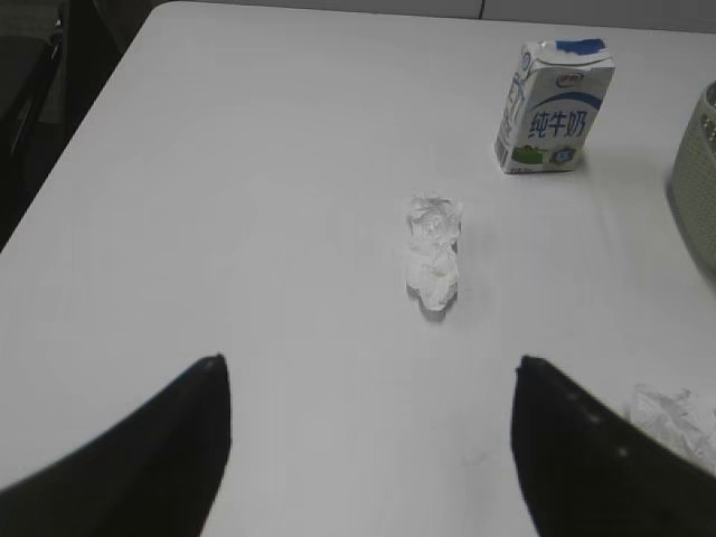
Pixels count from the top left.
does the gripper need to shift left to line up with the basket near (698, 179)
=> No
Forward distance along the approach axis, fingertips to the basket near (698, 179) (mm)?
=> 306mm or so.
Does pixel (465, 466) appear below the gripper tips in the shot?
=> Yes.
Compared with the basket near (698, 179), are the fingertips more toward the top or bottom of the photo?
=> The fingertips are closer to the bottom edge than the basket near (698, 179).
